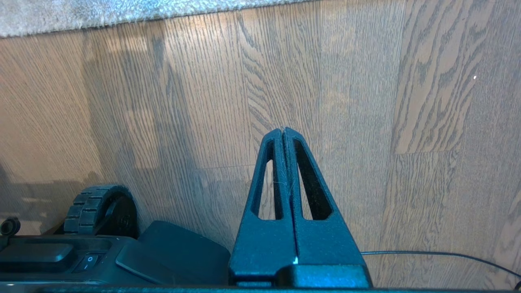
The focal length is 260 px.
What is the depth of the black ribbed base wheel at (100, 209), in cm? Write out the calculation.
True span ≈ 12.2 cm
Opposite edges: (69, 208), (136, 212)
Span in the image = √((136 - 69)² + (212 - 208)²) = 67 px
Depth = focal length × true span / span in the image = 260 × 12.2 / 67 = 47.3 cm
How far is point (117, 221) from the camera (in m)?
0.48
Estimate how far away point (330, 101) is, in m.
0.44
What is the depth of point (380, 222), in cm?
53.9
